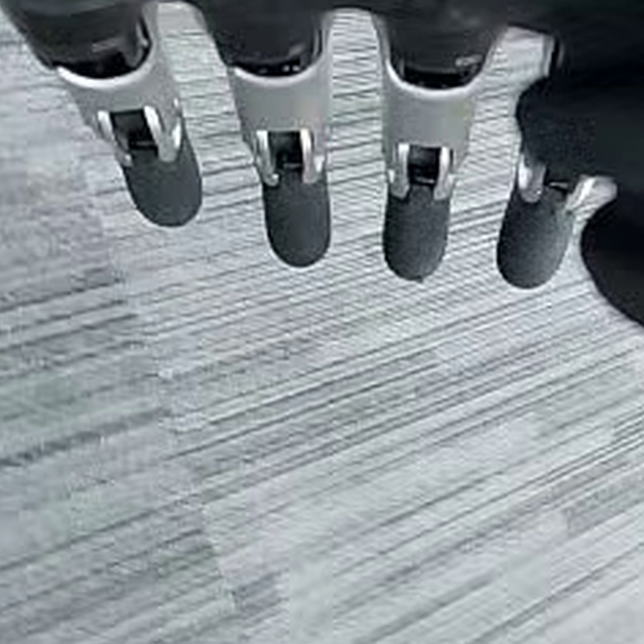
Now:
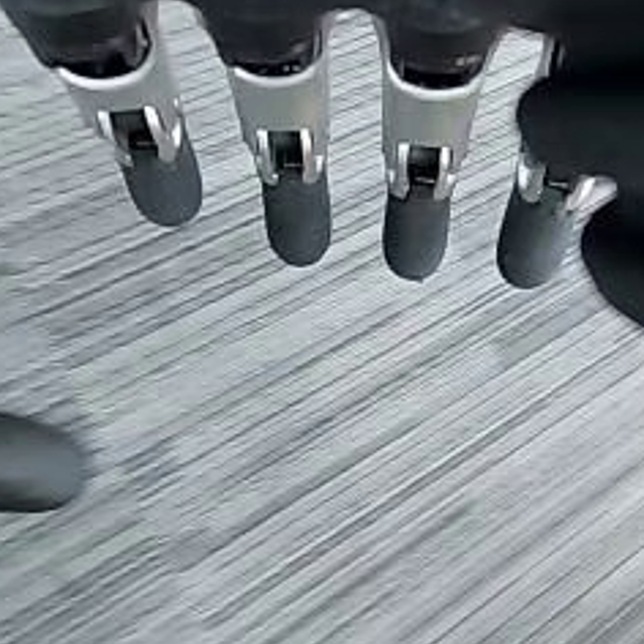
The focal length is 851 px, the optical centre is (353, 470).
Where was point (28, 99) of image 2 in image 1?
[203, 273]
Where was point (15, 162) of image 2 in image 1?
[185, 323]
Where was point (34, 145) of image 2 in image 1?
[202, 311]
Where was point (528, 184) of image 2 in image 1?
on the gripper
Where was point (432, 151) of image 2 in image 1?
on the gripper
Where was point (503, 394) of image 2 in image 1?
[568, 559]
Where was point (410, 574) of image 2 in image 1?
out of view
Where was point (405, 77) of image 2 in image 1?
on the gripper
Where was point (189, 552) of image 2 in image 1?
out of view
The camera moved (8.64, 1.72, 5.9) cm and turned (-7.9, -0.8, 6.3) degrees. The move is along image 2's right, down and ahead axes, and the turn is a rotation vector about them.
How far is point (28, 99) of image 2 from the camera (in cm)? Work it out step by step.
Match in image 1: (203, 273)
Lens distortion: small
Without the rotation = (203, 273) rotated by (7.9, 0.8, -6.3) degrees = (181, 163)
Disparity in x = 181 - 28 = 153 px
Pixels from centre = 181 - 353 = -172 px
Depth = (focal length * move right - pixels from centre * move ahead) / disparity = (851 * 8.64 - (-172) * 5.9) / 153 = (7352.64 - (-1014.8)) / 153 = 8367.44 / 153 = 54.7 cm
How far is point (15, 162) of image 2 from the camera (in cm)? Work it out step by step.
Match in image 1: (185, 323)
Lens distortion: small
Without the rotation = (185, 323) rotated by (7.9, 0.8, -6.3) degrees = (170, 219)
Disparity in x = 170 - 15 = 155 px
Pixels from centre = 170 - 353 = -183 px
Depth = (focal length * move right - pixels from centre * move ahead) / disparity = (851 * 8.64 - (-183) * 5.9) / 155 = (7352.64 - (-1079.7)) / 155 = 8432.34 / 155 = 54.4 cm
